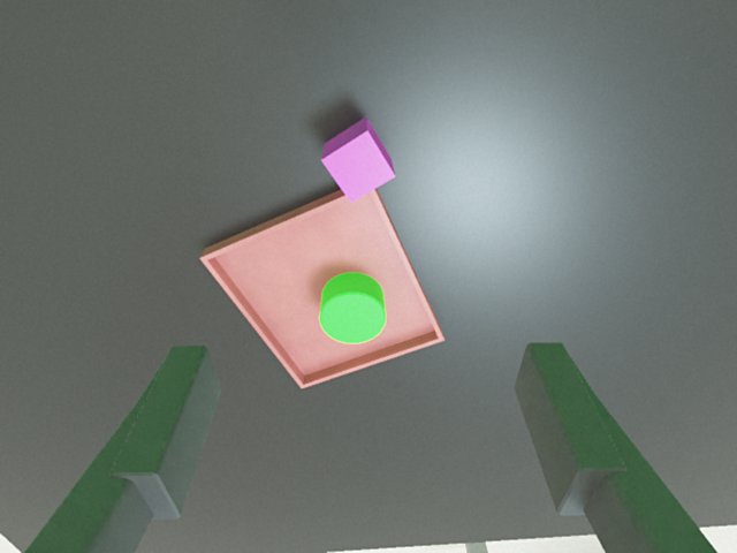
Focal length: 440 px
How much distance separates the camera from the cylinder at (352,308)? 32.3 cm.
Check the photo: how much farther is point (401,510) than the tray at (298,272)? 20.5 cm.
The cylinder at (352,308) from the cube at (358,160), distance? 11.2 cm.
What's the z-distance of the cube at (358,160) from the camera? 26.0 cm.
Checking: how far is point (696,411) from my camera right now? 45.1 cm.
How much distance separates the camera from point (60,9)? 24.0 cm.
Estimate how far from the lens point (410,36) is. 25.3 cm.
